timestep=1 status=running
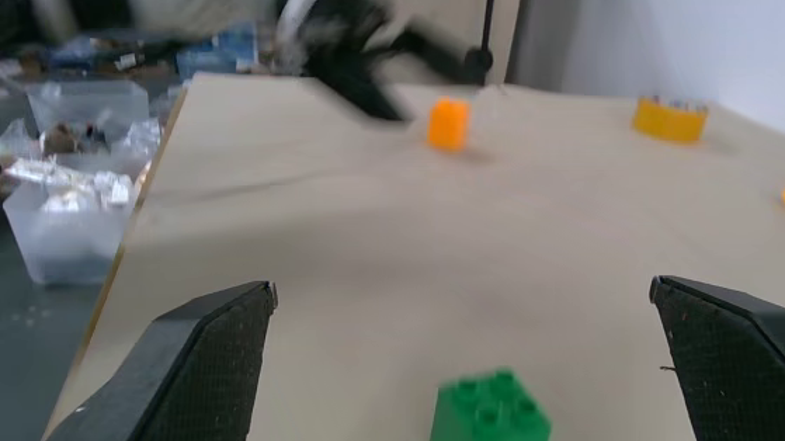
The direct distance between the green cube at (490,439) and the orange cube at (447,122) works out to 39.1 cm.
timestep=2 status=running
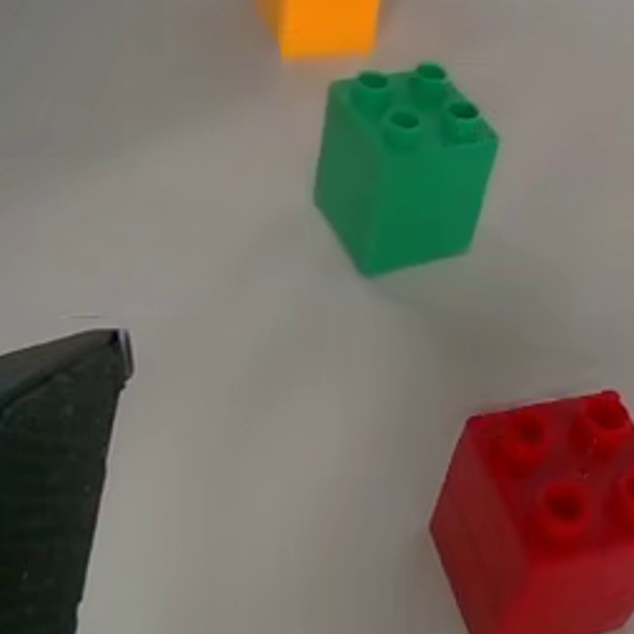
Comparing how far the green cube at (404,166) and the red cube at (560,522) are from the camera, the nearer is the red cube.
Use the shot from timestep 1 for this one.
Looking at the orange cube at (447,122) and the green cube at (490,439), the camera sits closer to the green cube.
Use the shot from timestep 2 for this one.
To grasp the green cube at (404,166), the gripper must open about 4.4 cm.
